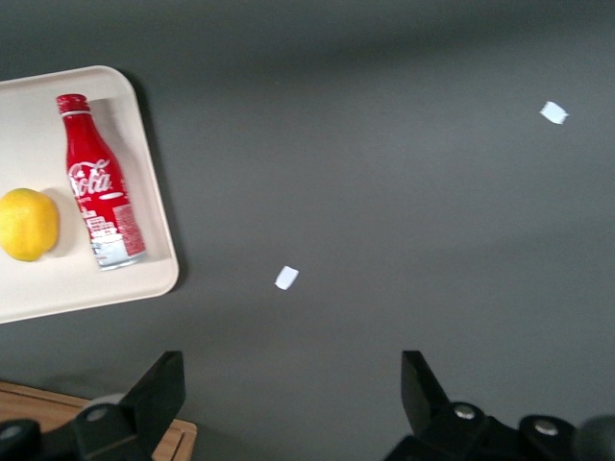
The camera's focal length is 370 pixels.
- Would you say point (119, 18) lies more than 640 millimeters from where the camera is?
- No
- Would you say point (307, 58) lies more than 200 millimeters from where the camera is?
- Yes
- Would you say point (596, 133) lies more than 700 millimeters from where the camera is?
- No
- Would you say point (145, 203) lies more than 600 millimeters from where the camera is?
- No
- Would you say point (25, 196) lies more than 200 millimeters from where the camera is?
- Yes
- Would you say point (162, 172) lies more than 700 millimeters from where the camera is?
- No
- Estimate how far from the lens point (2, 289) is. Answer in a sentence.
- Along the camera's viewing axis, point (2, 289) is 449 millimeters out.
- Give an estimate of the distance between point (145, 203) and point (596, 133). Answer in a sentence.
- The vector from point (145, 203) to point (596, 133) has a length of 549 millimeters.
